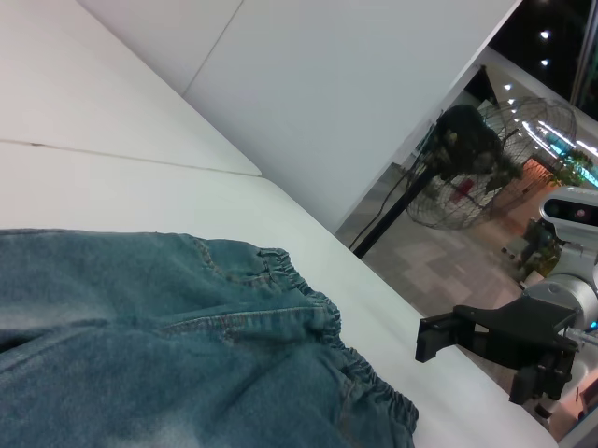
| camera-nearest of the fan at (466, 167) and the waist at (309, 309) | waist |
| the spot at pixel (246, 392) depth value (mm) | 395 |
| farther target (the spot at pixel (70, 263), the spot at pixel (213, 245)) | spot at pixel (213, 245) |
